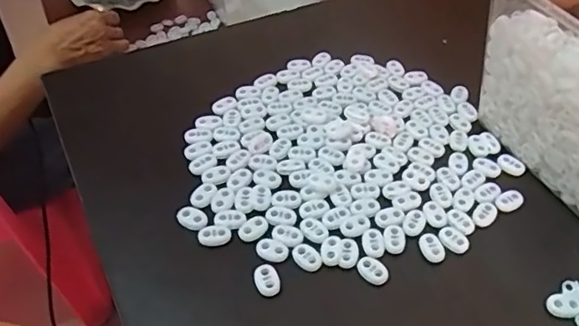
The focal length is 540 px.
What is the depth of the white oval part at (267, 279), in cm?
35.8
